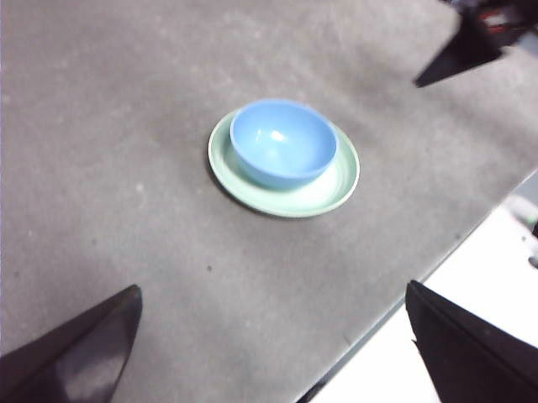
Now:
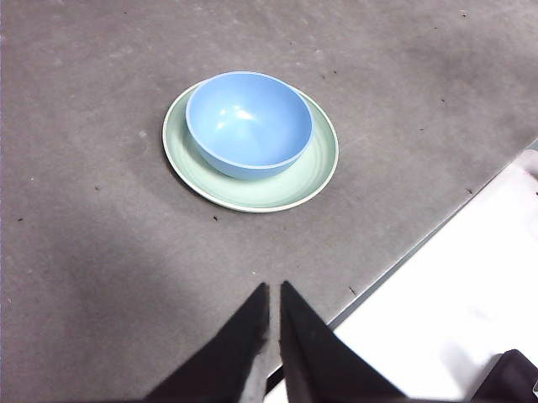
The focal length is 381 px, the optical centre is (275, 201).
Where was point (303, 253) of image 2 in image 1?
[297, 302]
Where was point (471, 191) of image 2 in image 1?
[459, 237]
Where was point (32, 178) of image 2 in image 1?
[30, 232]
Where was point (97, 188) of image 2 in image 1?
[93, 241]
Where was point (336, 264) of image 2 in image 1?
[330, 314]
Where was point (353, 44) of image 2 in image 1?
[340, 98]
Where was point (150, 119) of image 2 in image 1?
[147, 173]
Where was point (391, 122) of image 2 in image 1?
[378, 172]
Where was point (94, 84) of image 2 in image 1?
[94, 140]
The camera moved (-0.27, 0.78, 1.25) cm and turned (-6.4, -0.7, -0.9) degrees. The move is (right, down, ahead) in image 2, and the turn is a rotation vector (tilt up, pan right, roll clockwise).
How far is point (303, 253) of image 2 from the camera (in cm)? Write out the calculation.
Same point in image 1: (297, 302)
Lens distortion: small
With the camera's turn undone = (297, 302) rotated by (6.4, 0.7, 0.9) degrees = (300, 258)
Shift in y = 258 - 253 = 5 px, too small to triangulate
Estimated depth ≈ 39.8 cm
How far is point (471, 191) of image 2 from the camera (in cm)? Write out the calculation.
Same point in image 1: (459, 237)
Lens distortion: small
With the camera's turn undone = (459, 237) rotated by (6.4, 0.7, 0.9) degrees = (464, 197)
Shift in x = 464 - 471 = -7 px, too small to triangulate
Estimated depth ≈ 48.4 cm
